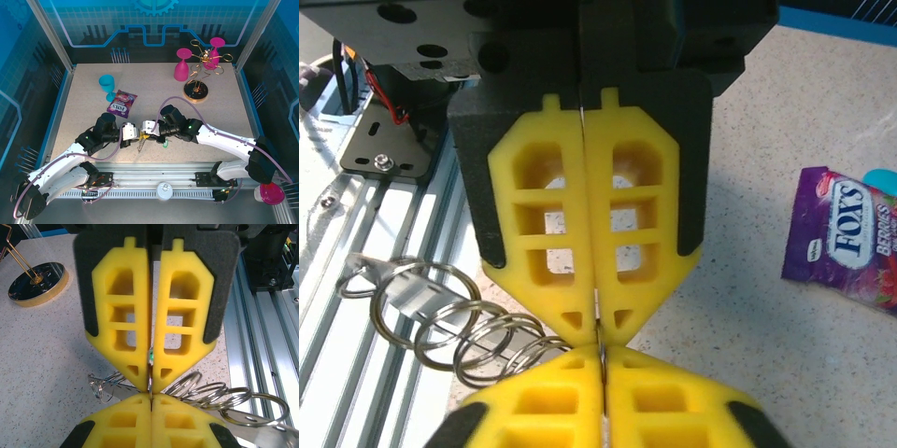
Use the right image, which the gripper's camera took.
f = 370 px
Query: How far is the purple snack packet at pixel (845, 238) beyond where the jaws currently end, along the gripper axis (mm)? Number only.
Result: 210
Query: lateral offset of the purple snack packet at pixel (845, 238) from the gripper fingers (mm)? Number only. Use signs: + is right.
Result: 211
